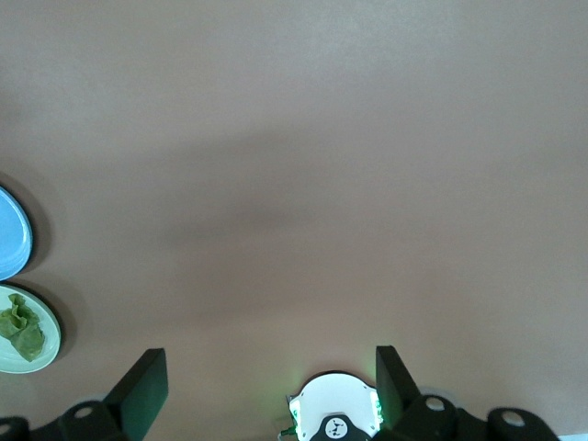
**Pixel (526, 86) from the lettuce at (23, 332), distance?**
0.911m

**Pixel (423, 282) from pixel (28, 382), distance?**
0.803m

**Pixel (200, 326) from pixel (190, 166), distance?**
0.302m

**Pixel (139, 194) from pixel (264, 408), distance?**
0.500m

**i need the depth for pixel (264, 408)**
0.736m

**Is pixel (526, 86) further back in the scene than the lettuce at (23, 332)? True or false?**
False

